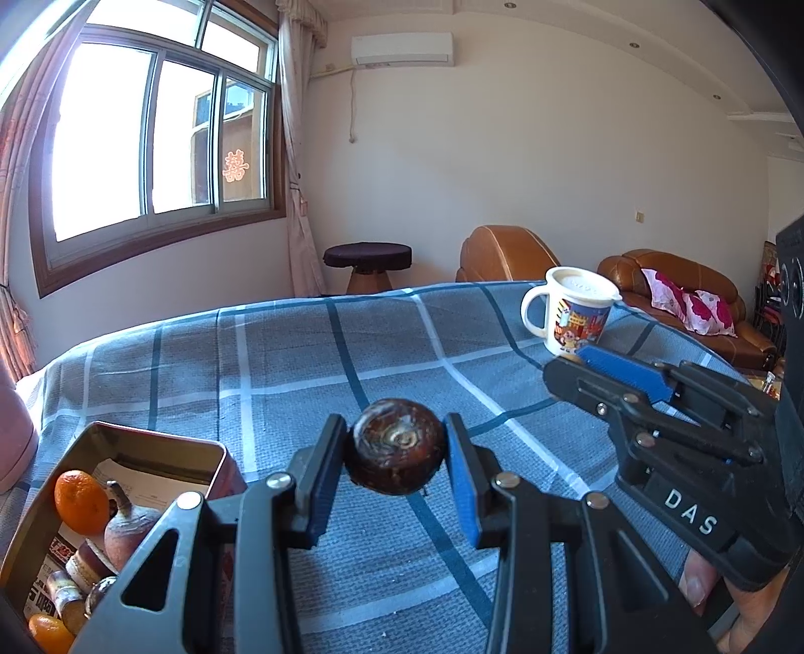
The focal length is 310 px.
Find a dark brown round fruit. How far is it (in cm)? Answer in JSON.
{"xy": [397, 443], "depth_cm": 10.4}
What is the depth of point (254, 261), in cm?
177.4
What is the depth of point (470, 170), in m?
2.011
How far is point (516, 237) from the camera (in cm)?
127.9
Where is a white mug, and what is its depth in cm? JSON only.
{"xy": [582, 298], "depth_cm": 29.4}
